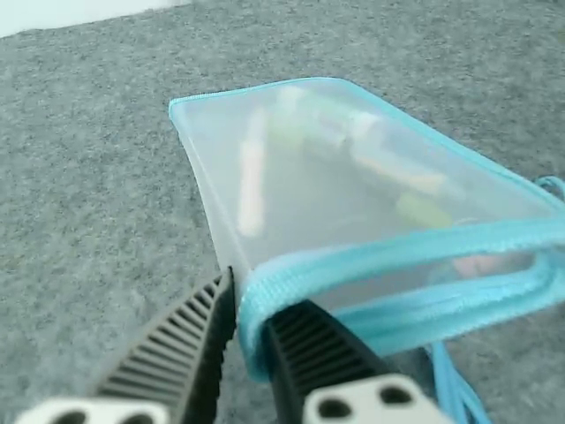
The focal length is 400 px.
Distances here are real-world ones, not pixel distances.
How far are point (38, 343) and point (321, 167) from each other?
16.7cm

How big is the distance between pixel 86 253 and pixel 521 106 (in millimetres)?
269

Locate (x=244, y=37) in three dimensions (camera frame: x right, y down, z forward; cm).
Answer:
(-2.9, -13.4, 30.3)

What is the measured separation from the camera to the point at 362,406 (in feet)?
0.229

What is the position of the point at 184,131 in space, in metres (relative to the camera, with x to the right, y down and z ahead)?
(-0.057, -0.049, 0.235)

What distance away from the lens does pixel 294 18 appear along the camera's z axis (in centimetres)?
30.8

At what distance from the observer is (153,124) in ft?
0.865

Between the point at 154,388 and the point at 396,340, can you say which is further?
the point at 396,340

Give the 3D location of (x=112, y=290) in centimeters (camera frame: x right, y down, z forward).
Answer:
(-8.8, 3.9, 20.6)

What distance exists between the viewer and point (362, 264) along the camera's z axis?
0.361 feet

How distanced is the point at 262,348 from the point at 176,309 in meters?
0.025

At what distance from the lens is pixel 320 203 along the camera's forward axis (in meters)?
0.199

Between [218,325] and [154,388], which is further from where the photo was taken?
[218,325]

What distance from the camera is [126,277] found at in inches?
8.24

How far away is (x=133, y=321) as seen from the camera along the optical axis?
198 mm

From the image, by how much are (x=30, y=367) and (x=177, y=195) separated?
111mm

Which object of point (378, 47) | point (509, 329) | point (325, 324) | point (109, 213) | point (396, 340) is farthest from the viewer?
point (378, 47)

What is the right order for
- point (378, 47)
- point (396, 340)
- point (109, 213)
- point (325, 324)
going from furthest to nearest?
point (378, 47), point (109, 213), point (396, 340), point (325, 324)

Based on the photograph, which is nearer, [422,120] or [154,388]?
[154,388]

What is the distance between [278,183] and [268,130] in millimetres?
44

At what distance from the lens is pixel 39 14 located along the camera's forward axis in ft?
1.055

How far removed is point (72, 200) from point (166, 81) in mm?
108

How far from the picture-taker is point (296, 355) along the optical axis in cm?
8.9
